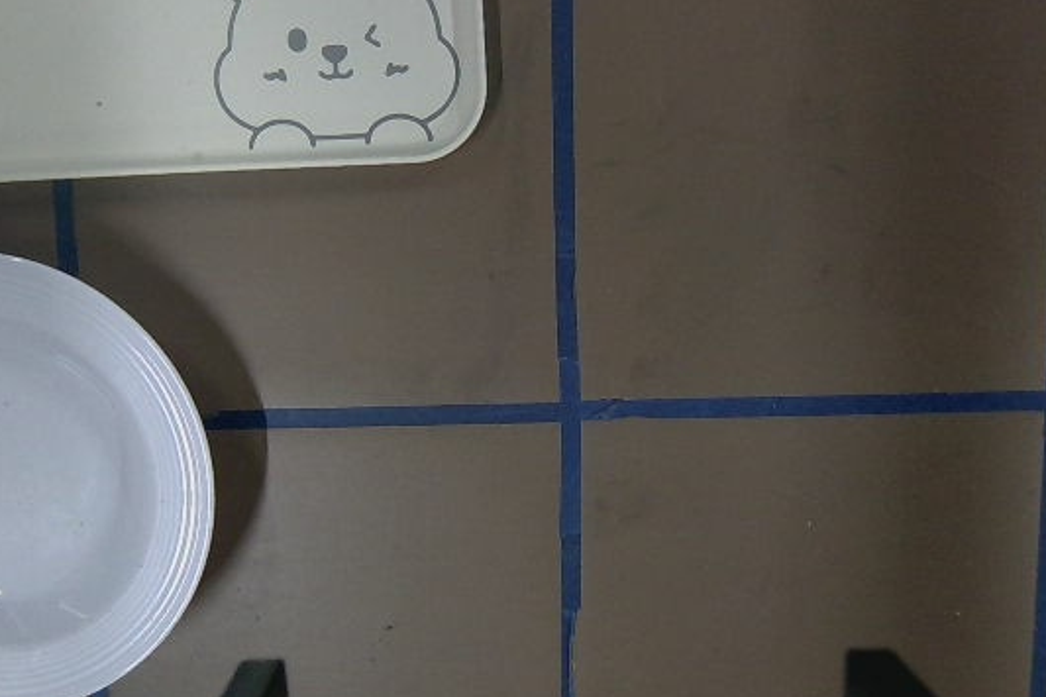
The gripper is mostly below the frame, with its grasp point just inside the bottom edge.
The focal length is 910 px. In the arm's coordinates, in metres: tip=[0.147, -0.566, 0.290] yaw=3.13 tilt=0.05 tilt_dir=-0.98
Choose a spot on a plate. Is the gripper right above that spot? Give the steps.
Plate: pixel (38, 478)
Where the gripper would land: (536, 432)
Gap right in the picture ≈ -0.248 m
Gap up in the picture ≈ -0.019 m
Picture right, in the arm's axes = (cos(yaw), sin(yaw)) = (cos(3.13), sin(3.13)) = (-1.000, 0.012)
Picture up, in the arm's axes = (-sin(yaw), cos(yaw)) = (-0.012, -1.000)
Move = gap right × picture right + gap up × picture up = -0.248 × (-1.000, 0.012) + (-0.019) × (-0.012, -1.000) = (0.248, 0.016) m
New position = tip + move = (0.147, -0.566) + (0.248, 0.016) = (0.395, -0.550) m
Length of the move = √(0.248² + 0.016²) = 0.249 m
Lined up (within 0.02 m)? 0.249 ≥ 0.02, so no
